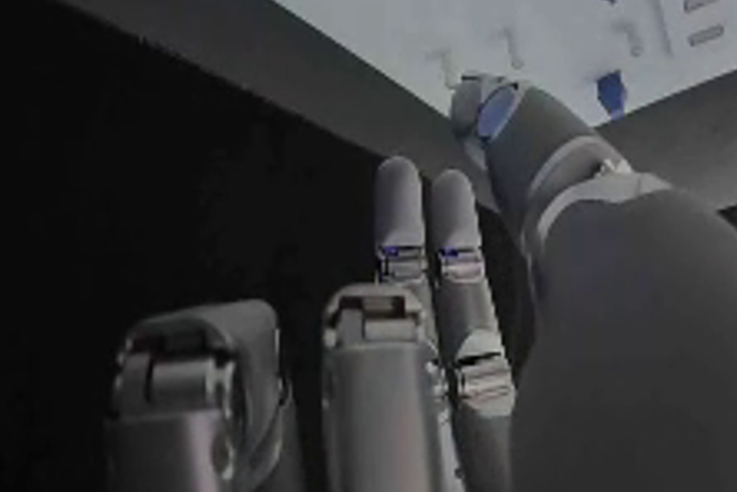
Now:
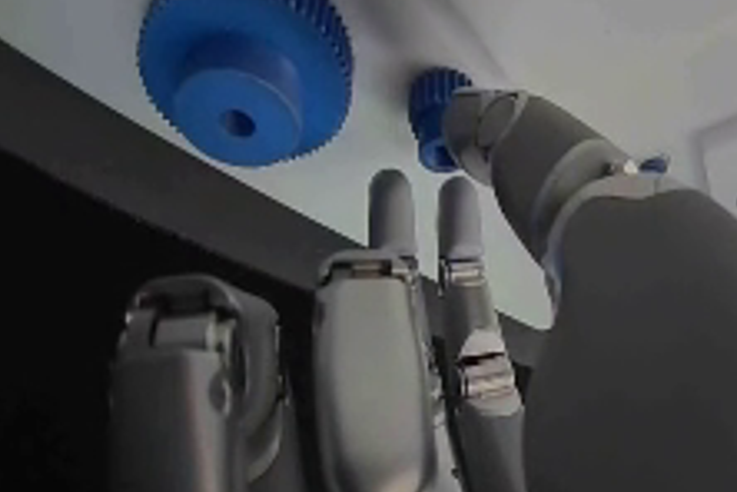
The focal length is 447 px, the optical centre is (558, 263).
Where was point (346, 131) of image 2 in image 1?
out of view
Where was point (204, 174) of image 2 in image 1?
out of view
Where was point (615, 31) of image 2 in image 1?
out of view
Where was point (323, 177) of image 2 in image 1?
out of view
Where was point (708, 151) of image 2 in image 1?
out of view
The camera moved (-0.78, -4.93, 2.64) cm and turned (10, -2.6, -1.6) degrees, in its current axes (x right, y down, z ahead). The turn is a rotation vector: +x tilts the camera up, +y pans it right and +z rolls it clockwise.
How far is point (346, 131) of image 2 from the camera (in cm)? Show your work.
Match in image 1: out of view, so can't triangulate
Depth ≈ 13.8 cm
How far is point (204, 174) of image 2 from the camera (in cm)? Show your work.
Match in image 1: out of view, so can't triangulate
Depth ≈ 14.0 cm
